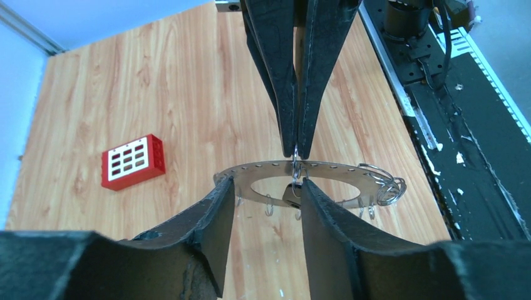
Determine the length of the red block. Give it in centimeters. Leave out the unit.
10.3

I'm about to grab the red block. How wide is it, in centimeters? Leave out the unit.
6.9

